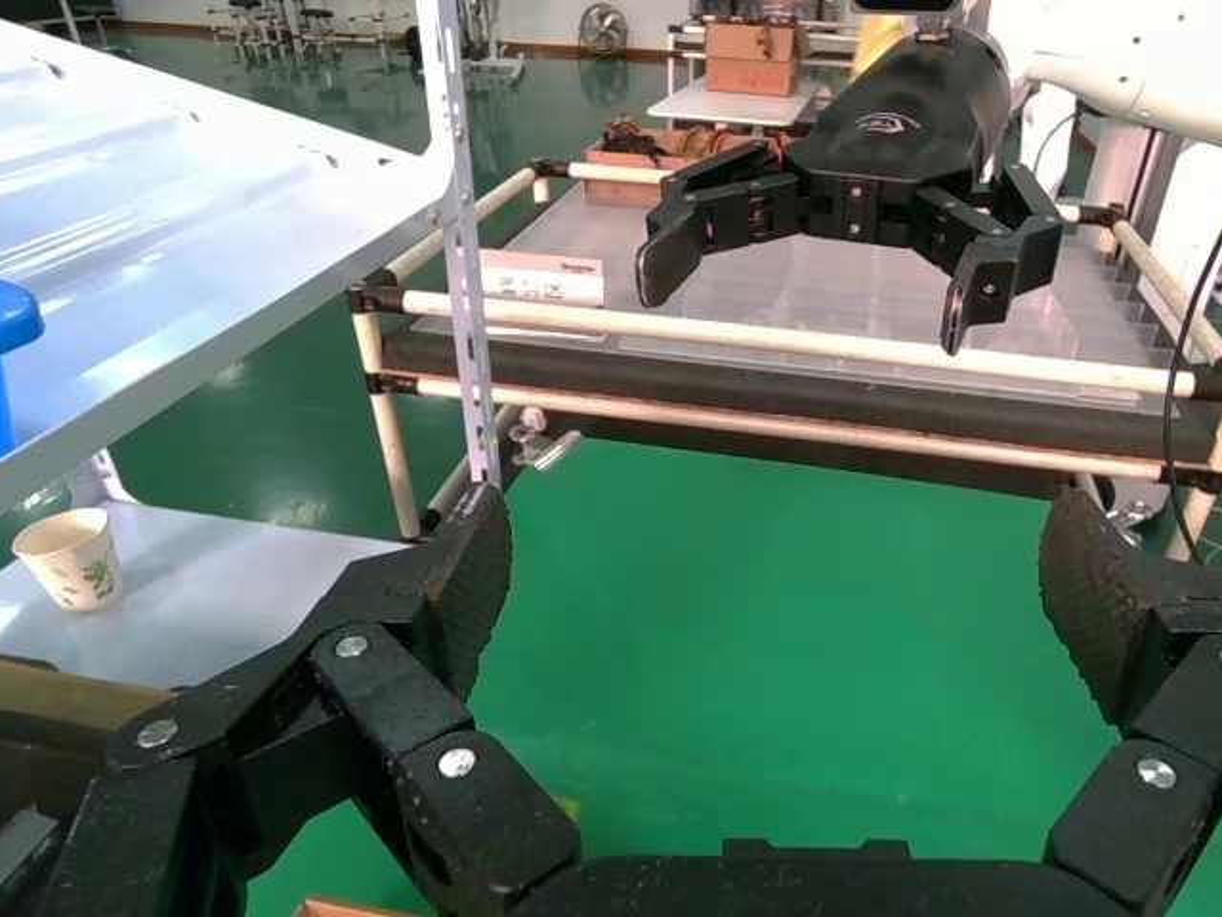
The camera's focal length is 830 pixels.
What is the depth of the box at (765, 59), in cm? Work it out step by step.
Physical size ≈ 32.6 cm
Edge pixels: (708, 56), (797, 61)
Size in the image = √((797 − 708)² + (61 − 56)²) = 89 px
Distance = focal length × physical size ÷ size in the image = 830 × 32.6 ÷ 89 = 304.0 cm
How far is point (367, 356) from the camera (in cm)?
105.6
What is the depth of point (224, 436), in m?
2.397
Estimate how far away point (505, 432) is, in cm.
103.5
